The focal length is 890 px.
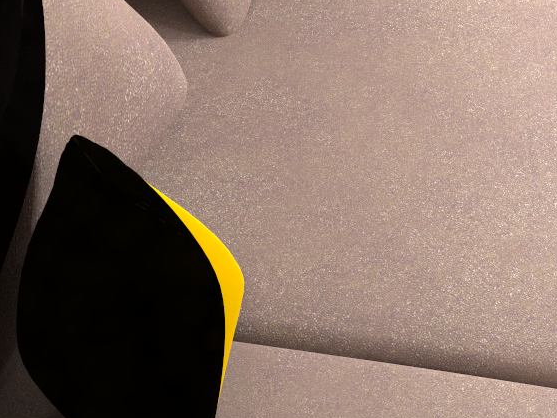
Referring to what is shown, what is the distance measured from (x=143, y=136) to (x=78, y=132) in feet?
0.58

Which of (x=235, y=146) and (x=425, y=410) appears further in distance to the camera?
(x=235, y=146)

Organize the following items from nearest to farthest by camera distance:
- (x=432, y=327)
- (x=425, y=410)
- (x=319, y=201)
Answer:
(x=425, y=410) < (x=432, y=327) < (x=319, y=201)

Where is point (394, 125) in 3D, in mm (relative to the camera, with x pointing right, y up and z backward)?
(158, 114, -1211)

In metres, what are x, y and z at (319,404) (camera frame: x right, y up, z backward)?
(0.04, -0.21, -0.98)

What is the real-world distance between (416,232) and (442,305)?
0.33ft

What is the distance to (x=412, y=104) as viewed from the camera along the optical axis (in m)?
1.23

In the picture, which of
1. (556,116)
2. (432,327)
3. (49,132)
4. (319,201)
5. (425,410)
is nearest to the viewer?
(49,132)

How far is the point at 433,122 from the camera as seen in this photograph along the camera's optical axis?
1.22 meters

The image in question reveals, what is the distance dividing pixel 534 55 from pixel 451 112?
0.62 feet

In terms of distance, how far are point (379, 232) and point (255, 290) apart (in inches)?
7.0

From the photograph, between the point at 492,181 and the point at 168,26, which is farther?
the point at 168,26

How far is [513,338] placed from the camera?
106 cm

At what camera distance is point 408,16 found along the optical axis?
134 centimetres

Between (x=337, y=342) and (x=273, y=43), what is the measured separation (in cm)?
47

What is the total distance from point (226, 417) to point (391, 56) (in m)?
0.60

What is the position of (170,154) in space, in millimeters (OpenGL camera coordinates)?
(-143, 72, -1165)

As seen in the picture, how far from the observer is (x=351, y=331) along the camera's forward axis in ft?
3.44

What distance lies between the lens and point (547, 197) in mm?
1173

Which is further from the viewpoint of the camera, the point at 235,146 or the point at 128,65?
the point at 235,146

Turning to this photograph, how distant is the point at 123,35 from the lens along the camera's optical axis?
1.01 m

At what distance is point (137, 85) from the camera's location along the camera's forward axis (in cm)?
104

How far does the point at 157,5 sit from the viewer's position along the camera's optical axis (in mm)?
1335
